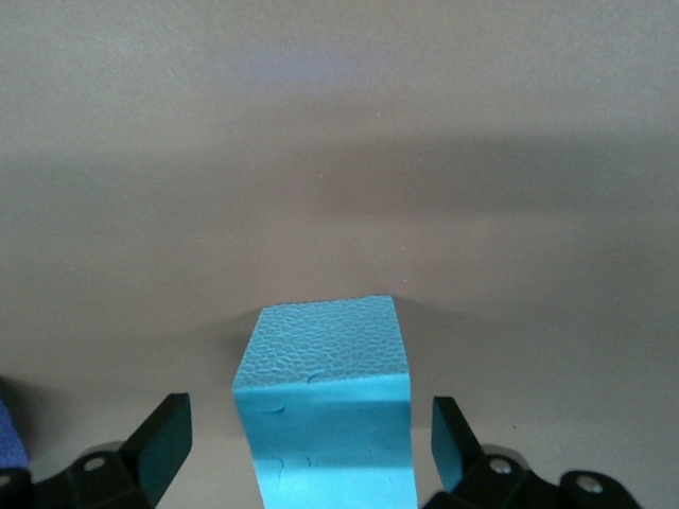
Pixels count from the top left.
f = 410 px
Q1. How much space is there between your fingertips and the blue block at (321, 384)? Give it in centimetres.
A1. The blue block at (321, 384) lies roughly 4 cm from the fingertips.

